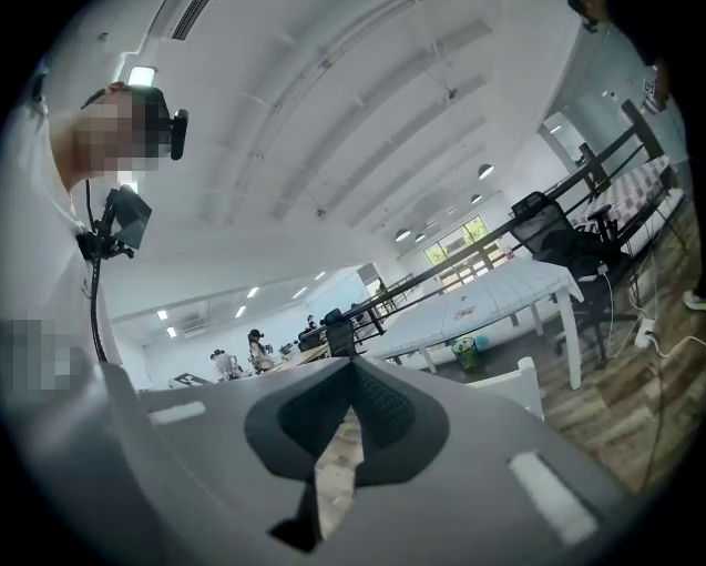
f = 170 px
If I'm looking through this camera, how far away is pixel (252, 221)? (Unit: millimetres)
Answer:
3049
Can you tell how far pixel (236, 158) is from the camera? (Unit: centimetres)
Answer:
160.0
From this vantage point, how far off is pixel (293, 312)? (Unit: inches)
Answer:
236.0
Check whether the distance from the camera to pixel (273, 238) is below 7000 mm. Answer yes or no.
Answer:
Yes
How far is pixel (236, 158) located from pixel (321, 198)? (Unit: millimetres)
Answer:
2493
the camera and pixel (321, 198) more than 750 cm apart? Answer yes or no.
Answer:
No
